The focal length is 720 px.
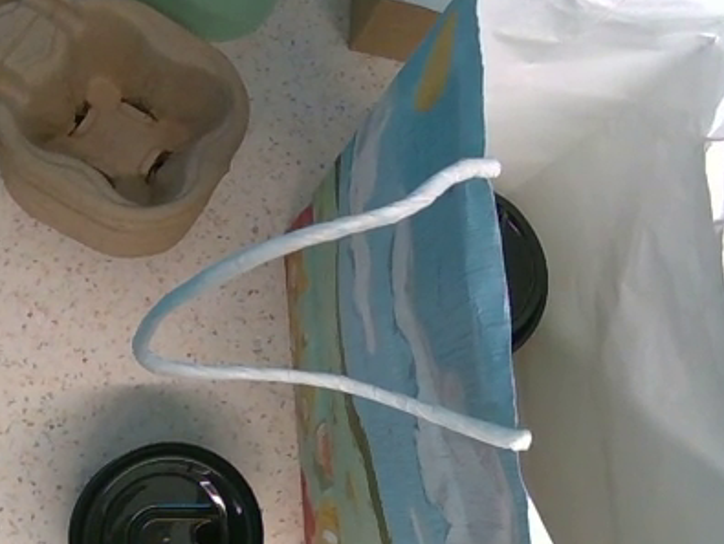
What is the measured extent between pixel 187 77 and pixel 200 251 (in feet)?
0.34

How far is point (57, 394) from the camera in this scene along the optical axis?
36.7cm

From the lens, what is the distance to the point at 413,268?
8.47 inches

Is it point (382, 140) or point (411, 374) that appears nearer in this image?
point (411, 374)

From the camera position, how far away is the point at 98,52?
35.4 centimetres

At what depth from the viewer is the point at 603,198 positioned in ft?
1.08

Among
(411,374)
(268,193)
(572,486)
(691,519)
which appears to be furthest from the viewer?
(268,193)

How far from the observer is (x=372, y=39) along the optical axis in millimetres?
480

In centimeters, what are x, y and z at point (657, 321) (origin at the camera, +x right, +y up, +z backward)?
(11.8, -2.1, -30.0)

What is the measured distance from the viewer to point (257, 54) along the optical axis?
0.47 metres

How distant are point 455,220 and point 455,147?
22 millimetres

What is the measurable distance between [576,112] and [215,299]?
0.21 m

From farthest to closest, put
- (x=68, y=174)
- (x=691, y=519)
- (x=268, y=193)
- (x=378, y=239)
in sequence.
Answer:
(x=268, y=193), (x=68, y=174), (x=691, y=519), (x=378, y=239)

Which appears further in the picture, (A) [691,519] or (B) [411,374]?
(A) [691,519]

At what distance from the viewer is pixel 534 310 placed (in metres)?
0.33

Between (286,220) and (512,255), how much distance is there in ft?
0.52

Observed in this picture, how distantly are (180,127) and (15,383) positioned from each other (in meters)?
0.16

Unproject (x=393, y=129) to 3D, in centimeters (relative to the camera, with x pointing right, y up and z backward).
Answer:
(1.0, 4.8, -24.9)

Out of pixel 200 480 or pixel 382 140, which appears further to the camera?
pixel 200 480

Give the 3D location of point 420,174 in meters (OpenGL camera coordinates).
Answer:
(0.017, 0.028, -0.218)

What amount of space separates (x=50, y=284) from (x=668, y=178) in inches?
12.07

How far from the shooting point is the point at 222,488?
1.100 ft

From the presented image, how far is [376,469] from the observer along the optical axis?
0.879 ft
